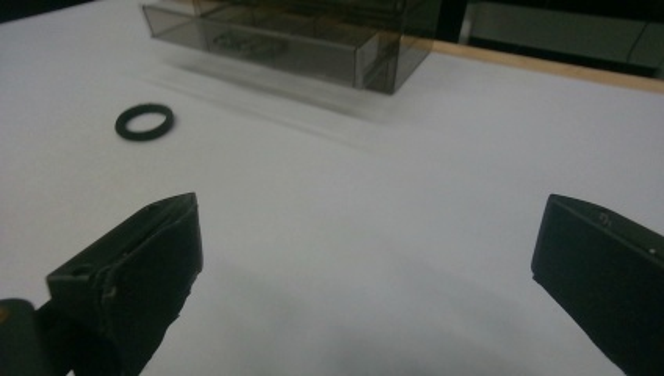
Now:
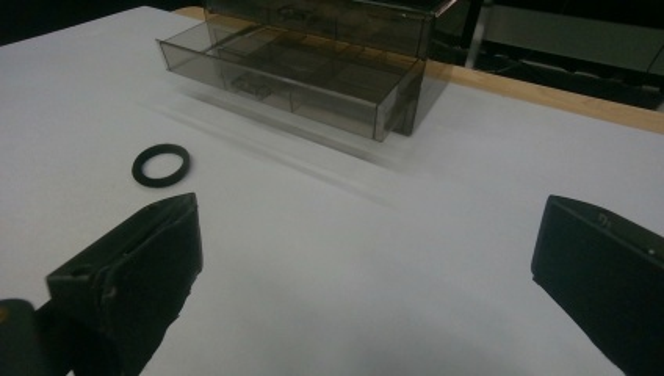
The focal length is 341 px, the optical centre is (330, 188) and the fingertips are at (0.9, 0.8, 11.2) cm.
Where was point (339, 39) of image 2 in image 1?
[319, 3]
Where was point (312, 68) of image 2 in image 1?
[294, 27]
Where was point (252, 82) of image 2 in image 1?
[235, 39]
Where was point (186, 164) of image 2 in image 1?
[170, 121]
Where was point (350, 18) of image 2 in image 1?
out of view
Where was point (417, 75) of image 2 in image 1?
[396, 37]
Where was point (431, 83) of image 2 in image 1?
[411, 44]
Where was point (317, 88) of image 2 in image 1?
[297, 37]
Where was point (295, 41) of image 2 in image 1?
[277, 8]
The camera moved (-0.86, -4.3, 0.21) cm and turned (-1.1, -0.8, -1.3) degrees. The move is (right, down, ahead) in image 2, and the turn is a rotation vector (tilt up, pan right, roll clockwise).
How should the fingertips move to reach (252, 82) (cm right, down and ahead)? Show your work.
In image 1: (235, 39)
Lens distortion: small
Without the rotation = (235, 39) rotated by (1.1, 0.8, 1.3) degrees = (243, 30)
Disparity in y = 30 − 82 = -52 px
Pixels from centre = 30 − 188 = -158 px
Depth = (focal length × move down − pixels from centre × move ahead) / disparity = (341 × (-4.3) − (-158) × 0.21) / (-52) = (-1466.3 − (-33.18)) / (-52) = -1433.12 / (-52) = 27.6 cm
Right of the camera = (x − centre x) × depth / focal length = (252 − 330) × 27.6 / 341 = -6.3 cm
Down from the camera = (y − centre y) × depth / focal length = (82 − 188) × 27.6 / 341 = -8.6 cm
From the fingertips = (right, down, depth) − fingertips = (-6.3, -8.6, 27.6) − (0.9, 0.8, 11.2) = (-7.2, -9.4, 16.4) cm
Would closing now pinch that exact spot? no
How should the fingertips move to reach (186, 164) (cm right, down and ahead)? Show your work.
In image 1: (170, 121)
Lens distortion: small
Without the rotation = (170, 121) rotated by (1.1, 0.8, 1.3) degrees = (177, 111)
Disparity in y = 111 − 164 = -53 px
Pixels from centre = 111 − 188 = -77 px
Depth = (focal length × move down − pixels from centre × move ahead) / disparity = (341 × (-4.3) − (-77) × 0.21) / (-53) = (-1466.3 − (-16.17)) / (-53) = -1450.13 / (-53) = 27.4 cm
Right of the camera = (x − centre x) × depth / focal length = (186 − 330) × 27.4 / 341 = -11.6 cm
Down from the camera = (y − centre y) × depth / focal length = (164 − 188) × 27.4 / 341 = -1.9 cm
From the fingertips = (right, down, depth) − fingertips = (-11.6, -1.9, 27.4) − (0.9, 0.8, 11.2) = (-12.5, -2.7, 16.2) cm
Would closing now pinch that exact spot? no
